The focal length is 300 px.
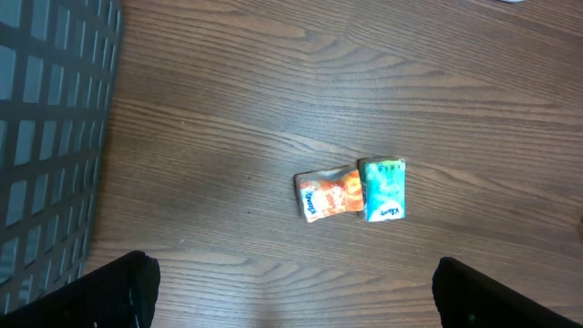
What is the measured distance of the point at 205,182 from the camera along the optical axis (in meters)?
0.35

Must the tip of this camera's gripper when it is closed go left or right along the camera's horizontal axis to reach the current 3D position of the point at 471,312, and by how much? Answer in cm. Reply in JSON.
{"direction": "right", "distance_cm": 4.8}

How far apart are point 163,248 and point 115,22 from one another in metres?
0.25

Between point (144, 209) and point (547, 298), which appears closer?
point (144, 209)

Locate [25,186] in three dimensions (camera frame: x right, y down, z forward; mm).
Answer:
(-163, 13, 178)

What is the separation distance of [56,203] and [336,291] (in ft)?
1.06

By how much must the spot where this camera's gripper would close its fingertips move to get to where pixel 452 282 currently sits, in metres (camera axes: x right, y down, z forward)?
(0.047, 0.000, -0.011)

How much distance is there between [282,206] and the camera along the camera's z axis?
36.7 cm

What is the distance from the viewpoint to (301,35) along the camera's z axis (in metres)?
0.35

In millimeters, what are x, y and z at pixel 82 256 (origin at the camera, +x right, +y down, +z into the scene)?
(-224, 98, 311)

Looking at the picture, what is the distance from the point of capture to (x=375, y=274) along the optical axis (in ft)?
1.30

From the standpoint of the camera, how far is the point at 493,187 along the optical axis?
409mm

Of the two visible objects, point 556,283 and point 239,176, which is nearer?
point 239,176

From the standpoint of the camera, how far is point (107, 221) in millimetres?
339

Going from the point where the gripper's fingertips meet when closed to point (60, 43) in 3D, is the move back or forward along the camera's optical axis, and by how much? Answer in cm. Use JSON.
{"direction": "forward", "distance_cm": 9.3}

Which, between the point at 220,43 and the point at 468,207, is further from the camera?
the point at 468,207

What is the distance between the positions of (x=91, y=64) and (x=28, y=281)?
0.553 feet

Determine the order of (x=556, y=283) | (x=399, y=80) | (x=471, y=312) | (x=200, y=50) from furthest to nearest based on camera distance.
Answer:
(x=556, y=283) > (x=399, y=80) > (x=200, y=50) > (x=471, y=312)

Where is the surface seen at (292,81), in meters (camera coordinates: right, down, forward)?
(0.000, -0.098, 0.350)

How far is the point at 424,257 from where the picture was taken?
40.6 centimetres

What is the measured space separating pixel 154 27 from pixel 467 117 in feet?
1.31

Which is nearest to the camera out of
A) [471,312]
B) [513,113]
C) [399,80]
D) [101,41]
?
[471,312]

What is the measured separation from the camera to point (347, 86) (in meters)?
0.36

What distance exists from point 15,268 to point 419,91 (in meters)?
0.42

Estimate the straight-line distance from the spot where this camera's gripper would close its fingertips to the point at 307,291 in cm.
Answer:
32.0

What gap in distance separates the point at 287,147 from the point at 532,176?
1.163ft

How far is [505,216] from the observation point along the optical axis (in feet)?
1.37
